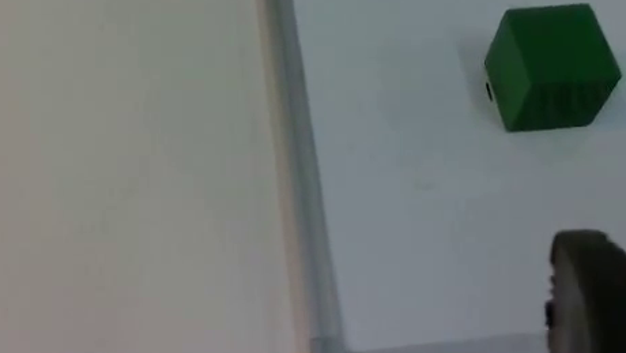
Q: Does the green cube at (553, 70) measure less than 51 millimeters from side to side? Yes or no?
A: no
